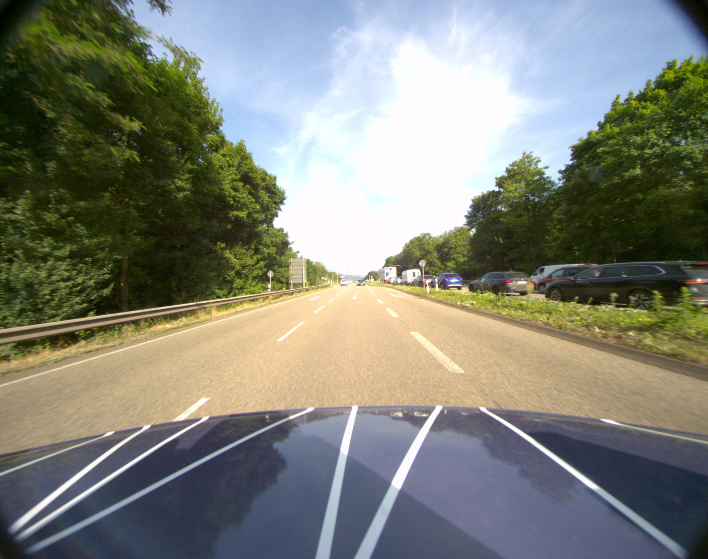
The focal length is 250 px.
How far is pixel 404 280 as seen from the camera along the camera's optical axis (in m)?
37.9

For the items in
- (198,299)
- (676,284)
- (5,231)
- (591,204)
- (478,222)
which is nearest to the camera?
(676,284)

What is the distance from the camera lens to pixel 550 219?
30.7 meters

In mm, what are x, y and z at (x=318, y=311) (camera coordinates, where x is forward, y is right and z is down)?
(13404, -1999, 1576)

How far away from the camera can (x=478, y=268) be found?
4782 cm

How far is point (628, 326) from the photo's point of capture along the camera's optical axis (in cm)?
566

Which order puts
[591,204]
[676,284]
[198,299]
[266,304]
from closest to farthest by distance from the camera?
[676,284], [198,299], [266,304], [591,204]

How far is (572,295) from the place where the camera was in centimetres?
916

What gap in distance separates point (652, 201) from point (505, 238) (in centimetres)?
2128

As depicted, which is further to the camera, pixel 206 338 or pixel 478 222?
pixel 478 222

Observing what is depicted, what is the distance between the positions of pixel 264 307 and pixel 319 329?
360 inches

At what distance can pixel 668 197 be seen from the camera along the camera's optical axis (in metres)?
15.0

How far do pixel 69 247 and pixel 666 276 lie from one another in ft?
53.6

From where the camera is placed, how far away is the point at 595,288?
26.8 feet

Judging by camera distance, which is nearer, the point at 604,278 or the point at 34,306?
the point at 34,306

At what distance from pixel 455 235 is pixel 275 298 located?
5988 centimetres

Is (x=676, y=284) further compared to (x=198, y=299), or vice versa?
(x=198, y=299)

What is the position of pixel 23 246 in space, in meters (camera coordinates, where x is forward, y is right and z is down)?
(6.96, -9.30, -1.01)

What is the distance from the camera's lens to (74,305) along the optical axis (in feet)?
23.1

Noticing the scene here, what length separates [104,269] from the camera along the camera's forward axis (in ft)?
27.6

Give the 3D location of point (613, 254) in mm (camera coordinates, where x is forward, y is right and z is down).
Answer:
(20950, 21735, -2362)

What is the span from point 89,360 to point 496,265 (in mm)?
47374

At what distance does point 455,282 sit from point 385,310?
37.0ft
